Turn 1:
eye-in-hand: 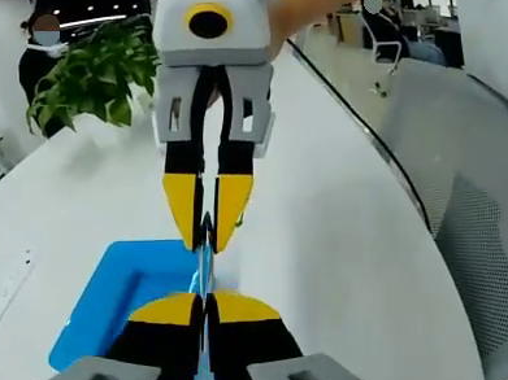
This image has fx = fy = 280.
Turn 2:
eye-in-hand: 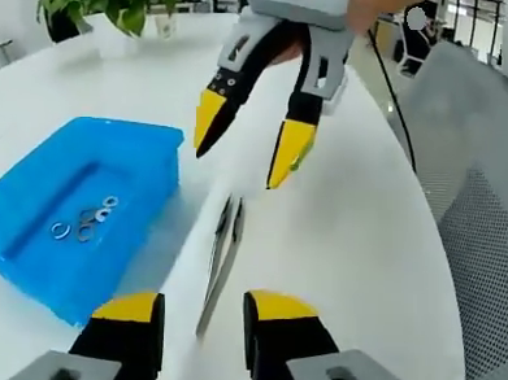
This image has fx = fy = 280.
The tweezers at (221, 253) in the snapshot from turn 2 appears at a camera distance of 0.19 m.
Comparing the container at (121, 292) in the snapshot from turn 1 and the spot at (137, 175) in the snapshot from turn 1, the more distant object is the spot at (137, 175) in the snapshot from turn 1.
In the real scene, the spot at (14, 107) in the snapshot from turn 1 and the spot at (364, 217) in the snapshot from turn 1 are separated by 3.27 m, point to point.
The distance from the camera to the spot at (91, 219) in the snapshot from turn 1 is 0.42 m.
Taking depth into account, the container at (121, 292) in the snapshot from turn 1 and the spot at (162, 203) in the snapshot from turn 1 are 0.18 m apart.
